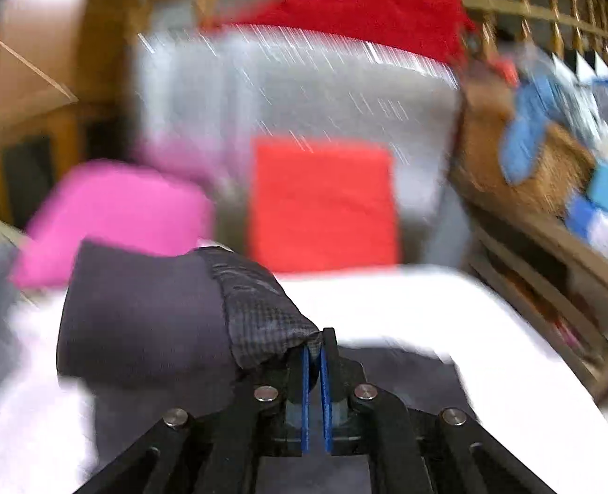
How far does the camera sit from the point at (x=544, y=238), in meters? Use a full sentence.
From where the picture was taken, the point at (x=544, y=238) is about 0.488 meters away.
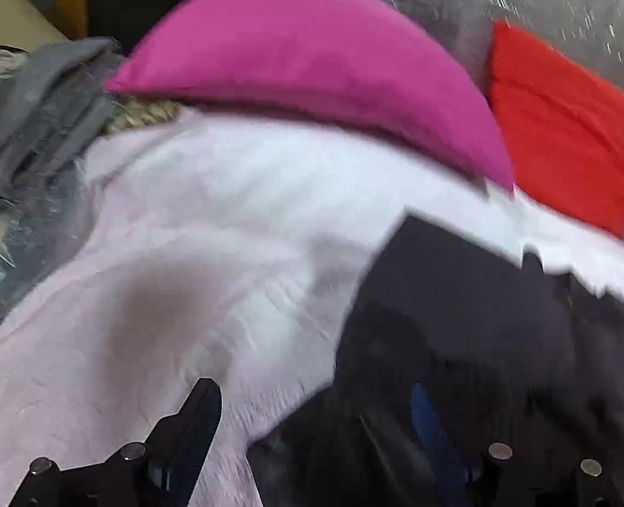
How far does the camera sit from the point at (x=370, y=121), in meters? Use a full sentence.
From where the picture was taken, the point at (x=370, y=121) is about 0.286 meters away.
